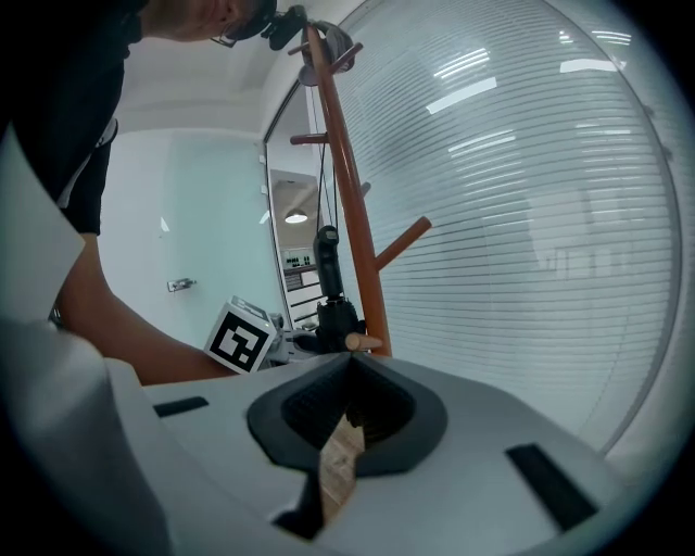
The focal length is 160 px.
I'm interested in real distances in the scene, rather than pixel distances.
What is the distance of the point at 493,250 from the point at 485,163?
0.197m

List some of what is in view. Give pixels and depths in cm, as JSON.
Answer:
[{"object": "pole", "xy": [353, 218], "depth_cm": 21.6}, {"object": "umbrella", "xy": [327, 288], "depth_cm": 23.1}]

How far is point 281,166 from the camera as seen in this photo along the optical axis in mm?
1507

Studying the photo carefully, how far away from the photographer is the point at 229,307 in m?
0.153

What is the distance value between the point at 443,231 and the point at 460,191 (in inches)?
4.21

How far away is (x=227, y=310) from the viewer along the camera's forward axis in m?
0.152

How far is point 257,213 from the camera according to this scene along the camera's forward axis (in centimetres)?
127.0

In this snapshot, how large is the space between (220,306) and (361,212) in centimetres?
135.2

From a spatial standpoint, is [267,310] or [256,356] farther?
[267,310]

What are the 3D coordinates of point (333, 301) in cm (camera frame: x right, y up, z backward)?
(-2.3, -3.7, -23.1)

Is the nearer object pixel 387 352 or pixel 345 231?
pixel 387 352

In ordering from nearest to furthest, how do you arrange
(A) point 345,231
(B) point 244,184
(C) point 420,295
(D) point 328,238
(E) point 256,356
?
(E) point 256,356, (D) point 328,238, (C) point 420,295, (A) point 345,231, (B) point 244,184

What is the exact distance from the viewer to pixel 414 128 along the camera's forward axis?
356 millimetres

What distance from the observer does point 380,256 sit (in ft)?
0.692

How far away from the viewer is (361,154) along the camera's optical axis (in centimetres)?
51.1

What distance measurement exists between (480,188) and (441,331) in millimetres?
380

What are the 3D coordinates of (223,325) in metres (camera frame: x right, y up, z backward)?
(-0.137, -0.054, -0.148)

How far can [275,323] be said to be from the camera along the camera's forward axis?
21.3cm
